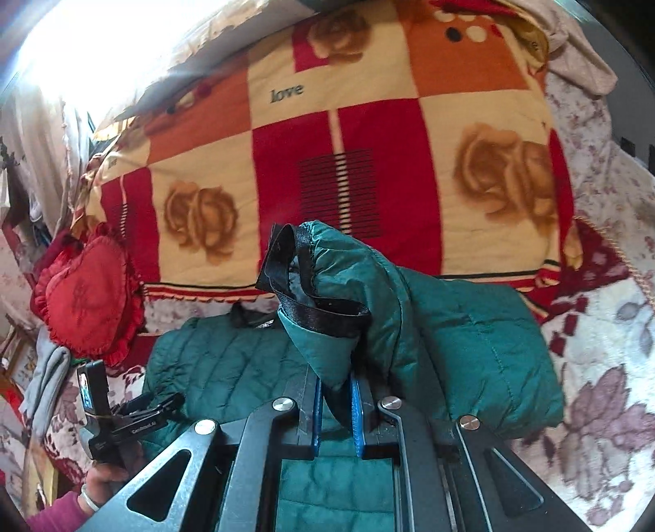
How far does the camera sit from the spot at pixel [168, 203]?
Estimated at 41.9 cm.
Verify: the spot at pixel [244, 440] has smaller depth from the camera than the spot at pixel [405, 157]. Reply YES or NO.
YES
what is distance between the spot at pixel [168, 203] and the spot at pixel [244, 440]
The distance is about 52.1 cm.
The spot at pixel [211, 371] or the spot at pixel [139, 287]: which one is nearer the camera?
The spot at pixel [211, 371], it seems.
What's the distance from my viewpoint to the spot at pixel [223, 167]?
Its depth is about 36.9 cm.
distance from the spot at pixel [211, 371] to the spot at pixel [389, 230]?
The distance is about 30.7 cm.
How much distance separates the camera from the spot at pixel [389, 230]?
The camera is 33.4 cm from the spot at pixel [389, 230].
